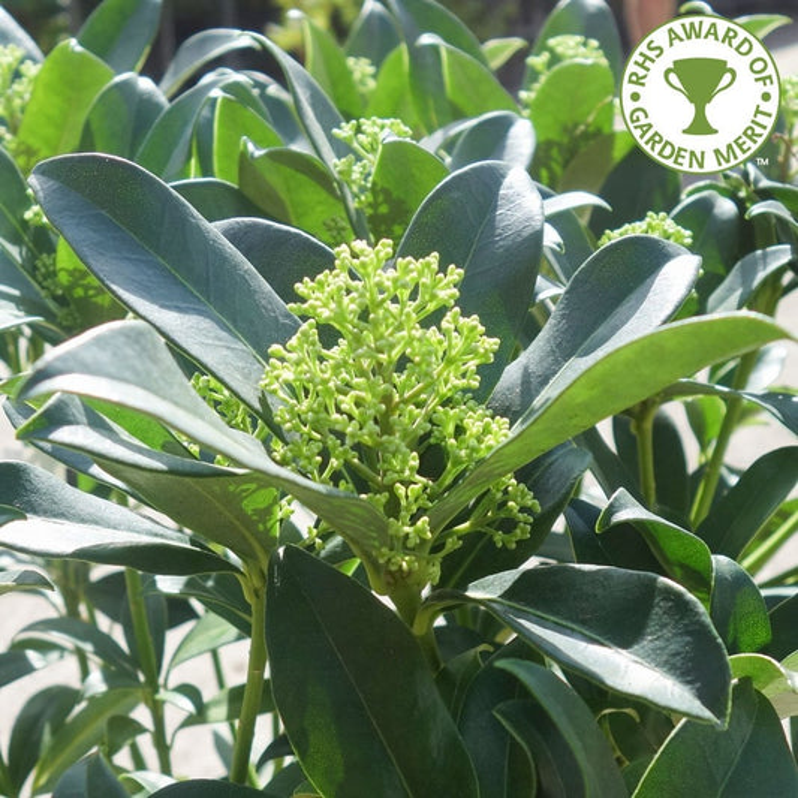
- How far should the jaws open to grab the green flower bud cluster at (394, 401)? Use cm. Roughly is fine. Number only.
= 6
- For this image, determine the depth of the shaded leaf at (613, 646). Use cm. Roughly is fine. Number only.
= 41
- How big is the green flower bud cluster at (394, 401) along its longest side? Use cm. Roughly is fine. Number only.
= 8
